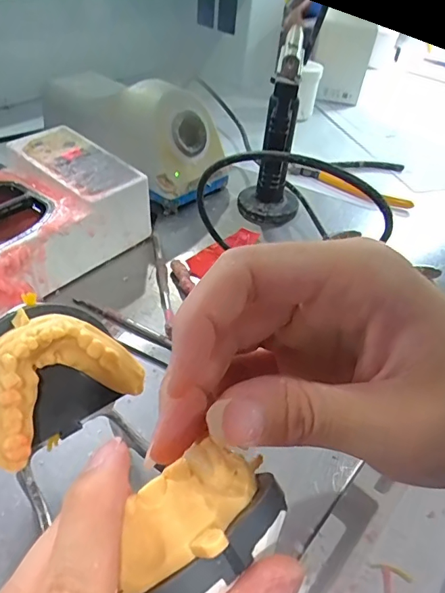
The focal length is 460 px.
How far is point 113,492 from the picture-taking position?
114mm

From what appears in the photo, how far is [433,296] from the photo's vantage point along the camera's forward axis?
0.462ft

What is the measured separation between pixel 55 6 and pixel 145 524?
3.227 ft

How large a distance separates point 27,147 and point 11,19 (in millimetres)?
665

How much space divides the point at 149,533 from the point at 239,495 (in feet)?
0.091

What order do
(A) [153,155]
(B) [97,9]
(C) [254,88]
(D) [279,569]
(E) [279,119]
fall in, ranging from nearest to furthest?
1. (D) [279,569]
2. (E) [279,119]
3. (A) [153,155]
4. (C) [254,88]
5. (B) [97,9]

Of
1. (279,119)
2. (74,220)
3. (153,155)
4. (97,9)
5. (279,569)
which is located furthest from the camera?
(97,9)

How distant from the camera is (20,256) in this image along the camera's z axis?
304 mm

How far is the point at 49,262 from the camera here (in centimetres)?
32.7

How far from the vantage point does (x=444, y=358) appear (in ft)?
0.438

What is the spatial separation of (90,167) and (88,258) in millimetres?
76

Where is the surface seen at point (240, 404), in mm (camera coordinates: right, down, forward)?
(5, 31, 131)

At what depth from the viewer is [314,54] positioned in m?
0.710

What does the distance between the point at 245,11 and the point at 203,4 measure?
0.088m

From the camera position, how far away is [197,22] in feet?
2.447

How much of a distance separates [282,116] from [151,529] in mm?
344

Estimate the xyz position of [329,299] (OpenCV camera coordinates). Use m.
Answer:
(0.032, 0.001, 0.136)

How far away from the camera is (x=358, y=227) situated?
1.437 feet

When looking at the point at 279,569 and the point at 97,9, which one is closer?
the point at 279,569

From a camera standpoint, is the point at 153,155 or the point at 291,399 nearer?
the point at 291,399

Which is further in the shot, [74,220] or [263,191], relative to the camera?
[263,191]

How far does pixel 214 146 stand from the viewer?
0.466 meters

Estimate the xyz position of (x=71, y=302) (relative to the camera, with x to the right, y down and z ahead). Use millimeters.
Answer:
(-113, 4, 341)
